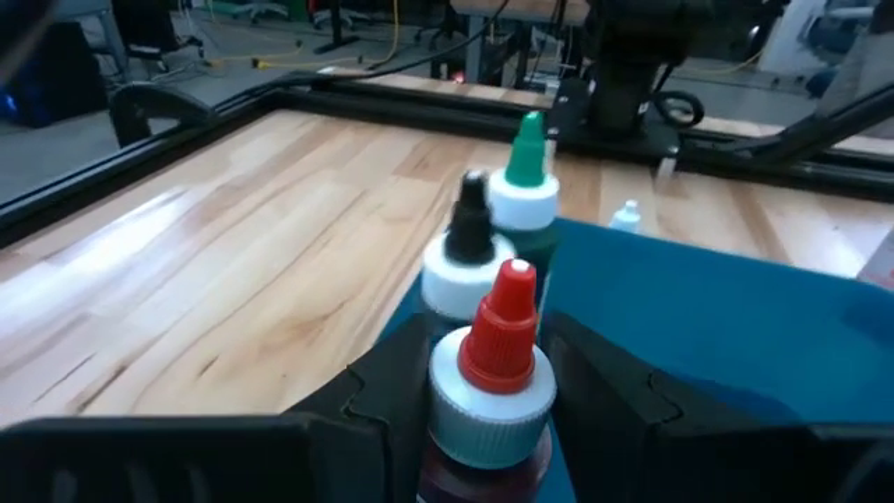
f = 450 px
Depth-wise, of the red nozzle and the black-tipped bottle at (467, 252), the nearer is the red nozzle.
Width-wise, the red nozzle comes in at 1.2 centimeters.
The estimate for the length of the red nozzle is 2.5 centimeters.
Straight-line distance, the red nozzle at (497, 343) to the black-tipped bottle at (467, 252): 4.5 centimeters.
